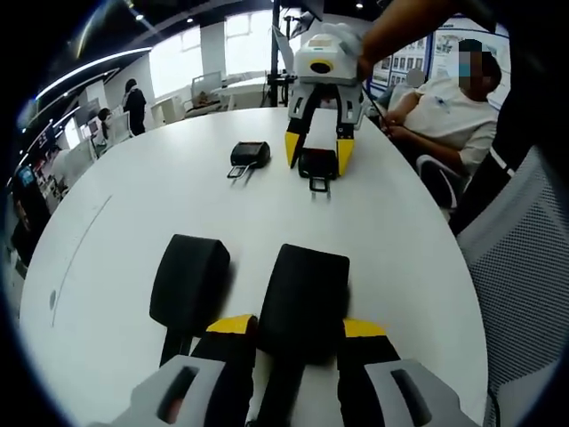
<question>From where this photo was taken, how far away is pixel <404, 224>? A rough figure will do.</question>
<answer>roughly 19 centimeters</answer>
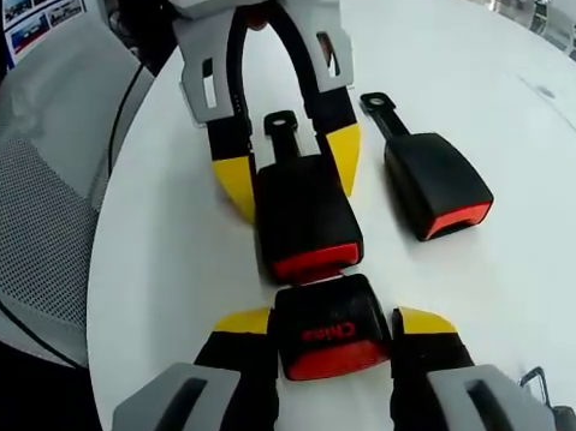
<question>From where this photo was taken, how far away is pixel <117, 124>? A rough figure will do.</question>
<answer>roughly 31 centimeters</answer>
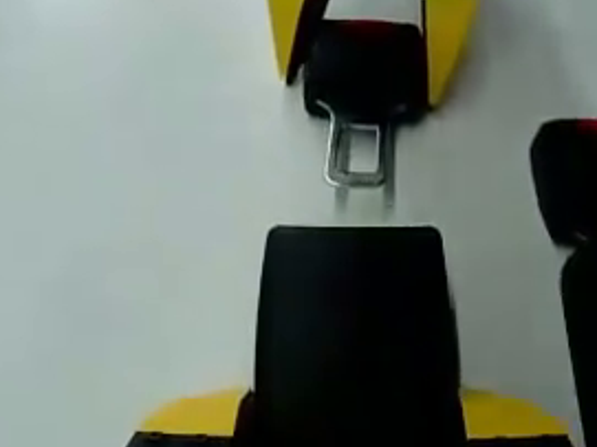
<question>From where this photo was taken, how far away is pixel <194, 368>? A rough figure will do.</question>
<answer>roughly 14 centimeters</answer>
